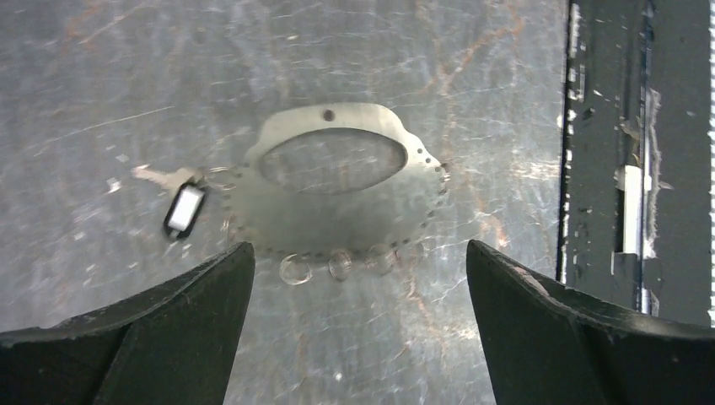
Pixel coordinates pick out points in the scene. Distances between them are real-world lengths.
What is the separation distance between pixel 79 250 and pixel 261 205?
144 millimetres

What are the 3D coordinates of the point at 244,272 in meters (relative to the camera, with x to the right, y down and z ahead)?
(-0.045, 0.026, 0.138)

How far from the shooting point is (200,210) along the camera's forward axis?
282 mm

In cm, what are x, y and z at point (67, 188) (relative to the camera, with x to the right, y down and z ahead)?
(-23.1, -1.2, 28.2)

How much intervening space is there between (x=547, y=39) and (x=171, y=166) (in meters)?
0.321

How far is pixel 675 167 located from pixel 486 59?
17.2 cm

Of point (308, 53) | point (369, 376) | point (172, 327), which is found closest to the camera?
point (172, 327)

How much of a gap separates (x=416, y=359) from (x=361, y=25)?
10.50 inches

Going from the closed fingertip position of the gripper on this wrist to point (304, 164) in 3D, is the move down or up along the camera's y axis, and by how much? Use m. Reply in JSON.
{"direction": "up", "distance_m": 0.049}

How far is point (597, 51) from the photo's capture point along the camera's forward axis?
11.63 inches

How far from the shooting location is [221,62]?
293 mm

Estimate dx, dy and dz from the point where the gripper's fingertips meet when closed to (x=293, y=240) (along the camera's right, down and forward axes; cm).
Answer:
(-5.1, 1.0, 13.1)

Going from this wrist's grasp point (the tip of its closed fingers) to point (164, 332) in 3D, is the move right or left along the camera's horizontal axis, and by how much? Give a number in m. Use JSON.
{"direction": "left", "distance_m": 0.043}

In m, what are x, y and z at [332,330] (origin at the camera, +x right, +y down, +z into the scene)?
(-0.023, 0.096, 0.275)

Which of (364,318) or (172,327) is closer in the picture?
(172,327)

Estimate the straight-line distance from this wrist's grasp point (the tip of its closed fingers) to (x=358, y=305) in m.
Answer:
0.140

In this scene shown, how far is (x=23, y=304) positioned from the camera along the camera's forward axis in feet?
0.898

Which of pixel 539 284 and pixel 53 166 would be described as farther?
pixel 53 166

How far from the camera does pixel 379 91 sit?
0.292 metres

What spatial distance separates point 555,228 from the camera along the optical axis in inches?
11.15

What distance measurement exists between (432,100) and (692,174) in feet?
0.700

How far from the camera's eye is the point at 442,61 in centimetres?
29.5

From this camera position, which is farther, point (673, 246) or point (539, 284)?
point (673, 246)

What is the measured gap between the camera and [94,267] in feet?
0.908

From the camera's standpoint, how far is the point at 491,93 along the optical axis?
29.3 centimetres

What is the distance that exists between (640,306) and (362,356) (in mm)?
215

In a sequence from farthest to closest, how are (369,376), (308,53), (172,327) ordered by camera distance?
1. (308,53)
2. (369,376)
3. (172,327)
